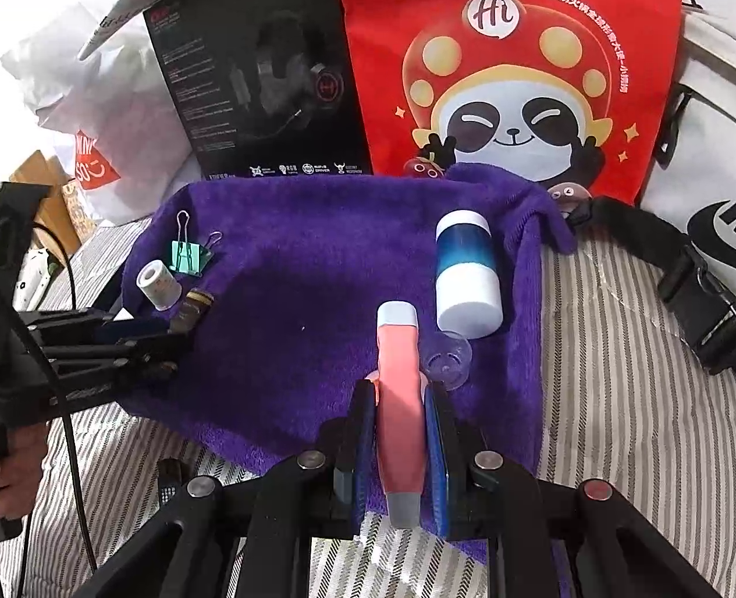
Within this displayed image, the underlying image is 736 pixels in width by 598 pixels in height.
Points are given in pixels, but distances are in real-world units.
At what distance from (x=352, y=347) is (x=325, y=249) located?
9.0 centimetres

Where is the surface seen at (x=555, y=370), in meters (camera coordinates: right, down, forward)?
(0.104, 0.041, 0.178)

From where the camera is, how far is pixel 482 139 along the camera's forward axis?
0.747 ft

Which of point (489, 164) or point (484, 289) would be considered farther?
point (489, 164)

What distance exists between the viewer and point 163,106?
299 mm

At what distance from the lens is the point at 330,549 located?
14.2 cm

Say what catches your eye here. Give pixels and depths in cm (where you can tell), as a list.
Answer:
- striped bedsheet [625,371]: 16.6 cm
- pink tube [400,388]: 11.6 cm
- purple towel [301,278]: 25.2 cm
- small clear cap [447,357]

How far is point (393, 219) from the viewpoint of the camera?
26.1cm

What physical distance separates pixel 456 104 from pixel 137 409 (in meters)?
0.294

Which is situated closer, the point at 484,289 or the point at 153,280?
the point at 484,289

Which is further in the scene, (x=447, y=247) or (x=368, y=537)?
(x=447, y=247)

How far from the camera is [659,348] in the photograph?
0.551 ft

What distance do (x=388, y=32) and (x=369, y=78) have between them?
4.0cm

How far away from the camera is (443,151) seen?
24.6 cm

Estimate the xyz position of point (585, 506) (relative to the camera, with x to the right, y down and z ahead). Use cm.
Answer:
(4.5, 4.5, 5.6)

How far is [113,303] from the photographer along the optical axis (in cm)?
25.2

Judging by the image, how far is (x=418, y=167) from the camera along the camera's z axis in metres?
0.266

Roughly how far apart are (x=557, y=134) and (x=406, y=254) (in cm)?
14.0
